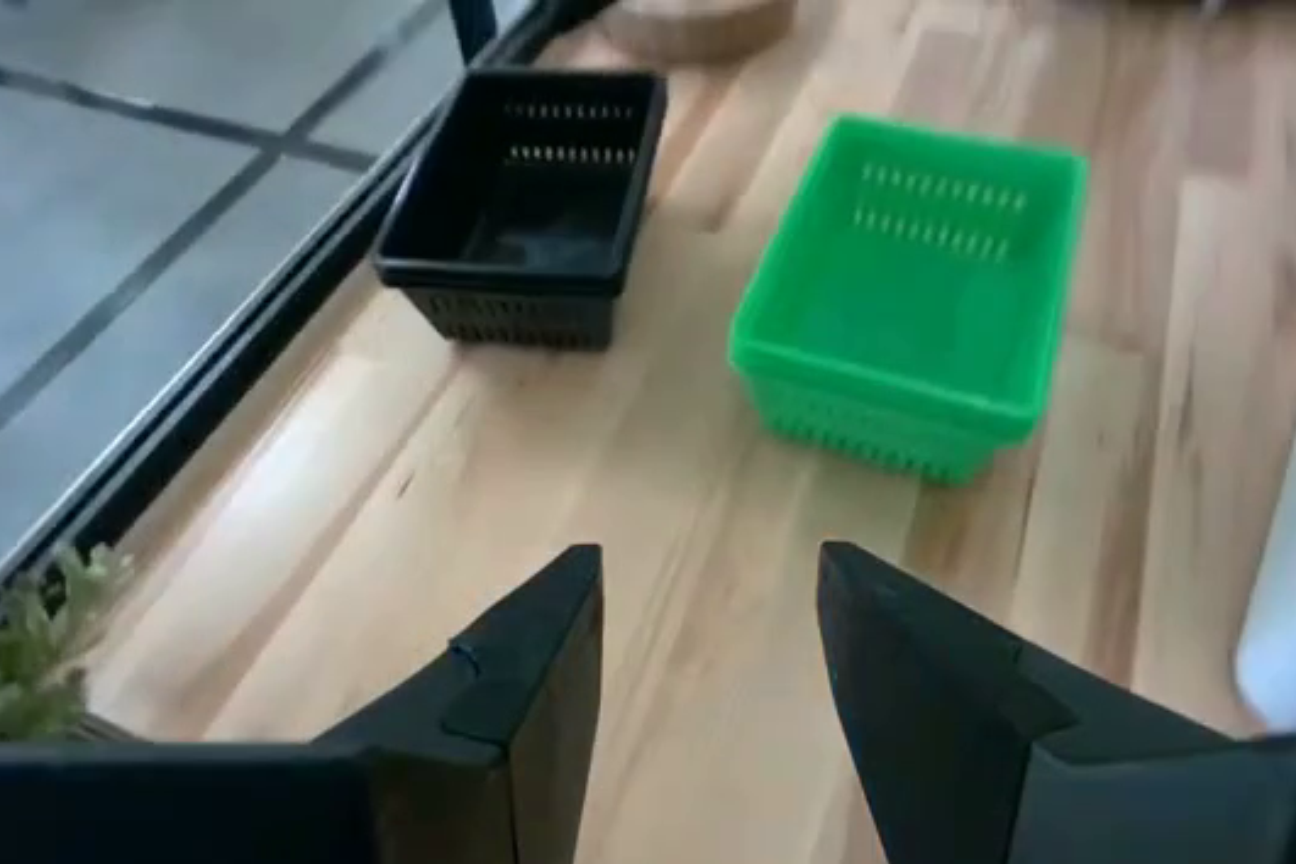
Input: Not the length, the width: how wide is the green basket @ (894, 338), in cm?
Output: For the green basket @ (894, 338), the width is 11.3 cm.
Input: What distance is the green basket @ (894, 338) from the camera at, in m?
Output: The green basket @ (894, 338) appears at a camera distance of 0.375 m.
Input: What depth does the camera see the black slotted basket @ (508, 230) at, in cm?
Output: The black slotted basket @ (508, 230) has a depth from the camera of 43.5 cm.
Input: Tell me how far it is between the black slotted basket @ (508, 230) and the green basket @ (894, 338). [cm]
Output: The real-world distance between the black slotted basket @ (508, 230) and the green basket @ (894, 338) is approximately 21.4 cm.
